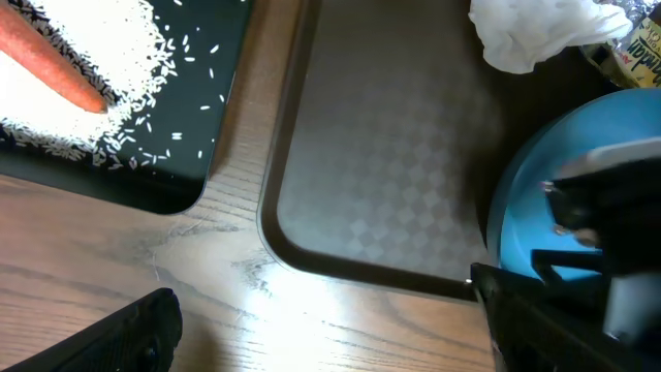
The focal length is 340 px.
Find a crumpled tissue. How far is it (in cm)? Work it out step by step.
Location: (537, 30)
Endpoints: (479, 37), (620, 37)
Apparent size = 620 - 479 = 141 px
Actual size ≈ 11.0 cm
Depth = focal length · actual size / apparent size = 340 · 11.0 / 141 = 26.5 cm
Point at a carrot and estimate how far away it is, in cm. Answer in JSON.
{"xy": [46, 52], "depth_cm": 21.4}
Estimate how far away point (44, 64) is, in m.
0.214
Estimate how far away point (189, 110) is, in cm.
24.6
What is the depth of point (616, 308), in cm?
12.9
